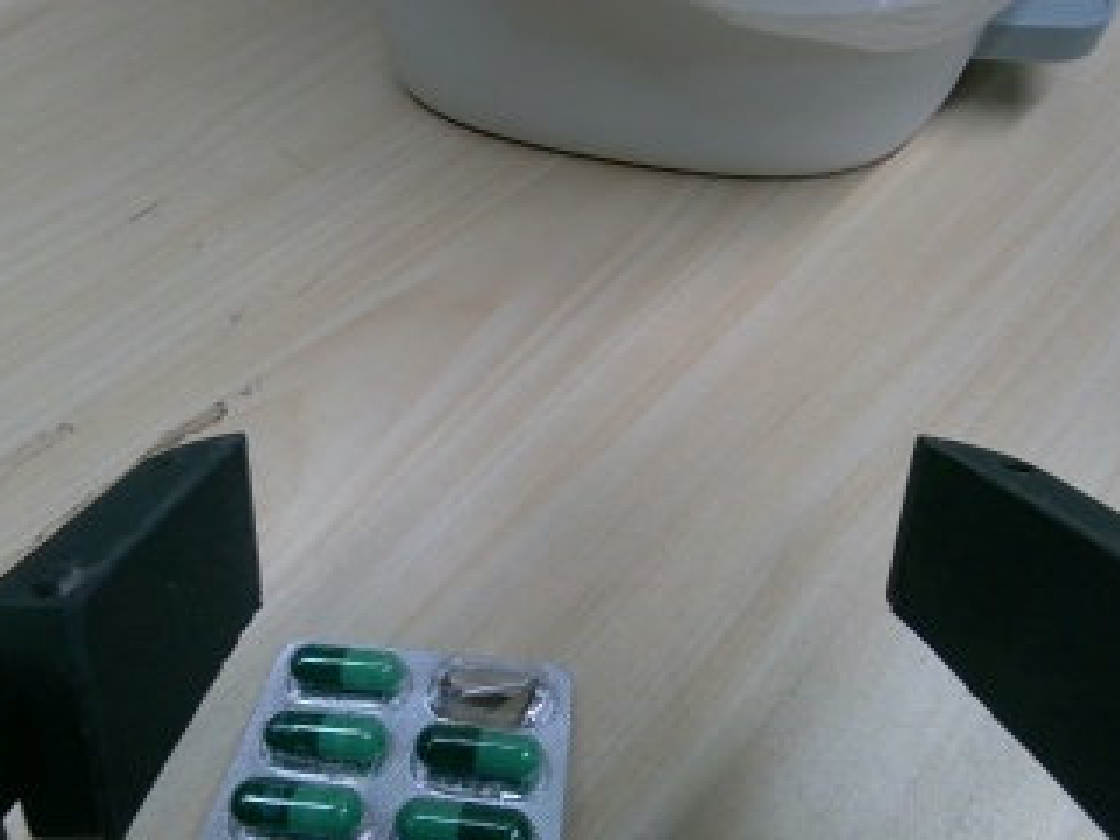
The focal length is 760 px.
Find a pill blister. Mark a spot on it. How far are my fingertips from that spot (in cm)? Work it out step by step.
Where the fingertips would meet: pixel (572, 470), depth ~ 11.4 cm
Pill blister: pixel (407, 743), depth ~ 12.9 cm
Ahead = object depth - fingertip depth = 12.9 - 11.4 = 1.5 cm
Right of the fingertips ~ -2.7 cm
Down from the fingertips ~ 4.8 cm
Straight-line distance = sqrt(ahead**2 + right**2 + down**2) = sqrt(1.5**2 + (-2.7)**2 + 4.8**2) = 5.7 cm
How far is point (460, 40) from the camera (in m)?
0.208
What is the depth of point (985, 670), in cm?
8.4
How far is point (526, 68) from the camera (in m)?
0.205
